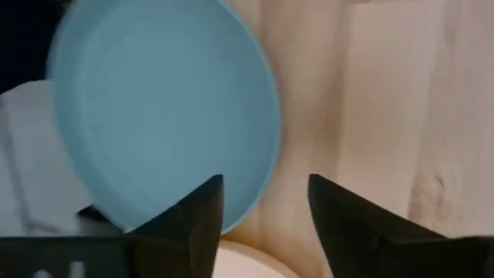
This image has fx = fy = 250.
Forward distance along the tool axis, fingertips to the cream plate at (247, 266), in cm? 3.6
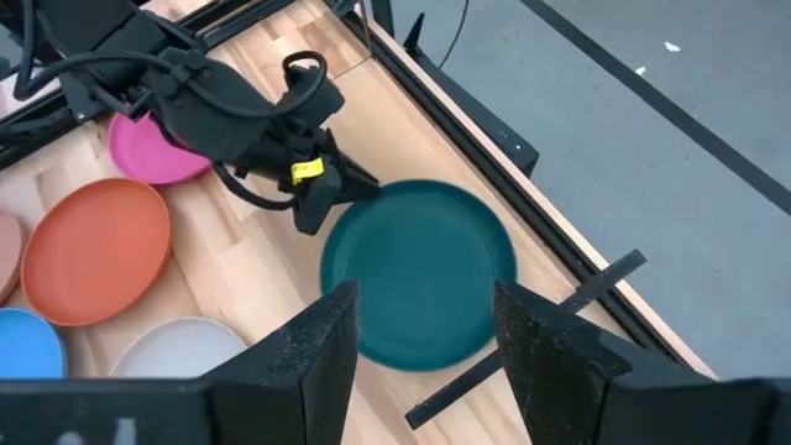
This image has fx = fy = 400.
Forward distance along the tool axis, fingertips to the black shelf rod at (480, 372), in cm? 12.3
